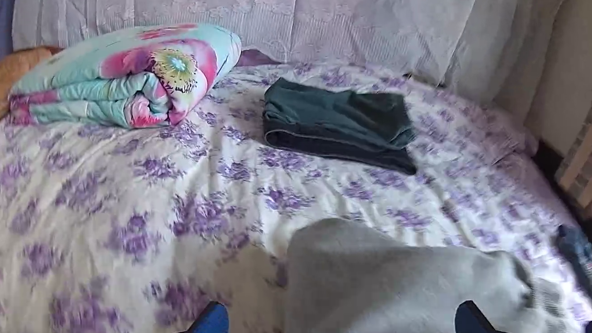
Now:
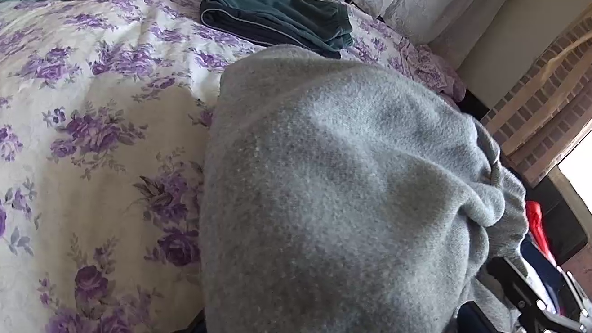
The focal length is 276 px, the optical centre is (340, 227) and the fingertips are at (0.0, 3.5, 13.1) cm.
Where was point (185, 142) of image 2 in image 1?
[265, 308]
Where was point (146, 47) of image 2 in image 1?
[217, 197]
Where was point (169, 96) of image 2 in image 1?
[246, 257]
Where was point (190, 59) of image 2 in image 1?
[261, 205]
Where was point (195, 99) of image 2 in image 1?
[270, 256]
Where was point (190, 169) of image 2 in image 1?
out of view
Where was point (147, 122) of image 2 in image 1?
[231, 289]
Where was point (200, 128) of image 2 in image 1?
[277, 290]
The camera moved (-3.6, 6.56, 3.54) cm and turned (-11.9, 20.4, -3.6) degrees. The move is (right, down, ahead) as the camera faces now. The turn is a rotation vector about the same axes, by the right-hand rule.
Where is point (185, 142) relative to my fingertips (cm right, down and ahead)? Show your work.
Same point in image 1: (265, 308)
Lens distortion: too large to triangulate
Depth: about 13.6 cm
Right of the camera: about -9.0 cm
Down from the camera: about -4.9 cm
From the fingertips = (right, down, depth) - fingertips = (-9.0, -4.9, 13.6) - (0.0, 3.5, 13.1) = (-9.0, -8.4, 0.5) cm
Between the fingers? no
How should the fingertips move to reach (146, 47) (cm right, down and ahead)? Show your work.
Same point in image 1: (217, 197)
Lens distortion: too large to triangulate
Depth: about 15.9 cm
Right of the camera: about -17.3 cm
Down from the camera: about -16.0 cm
From the fingertips = (right, down, depth) - fingertips = (-17.3, -16.0, 15.9) - (0.0, 3.5, 13.1) = (-17.3, -19.5, 2.8) cm
Between the fingers? no
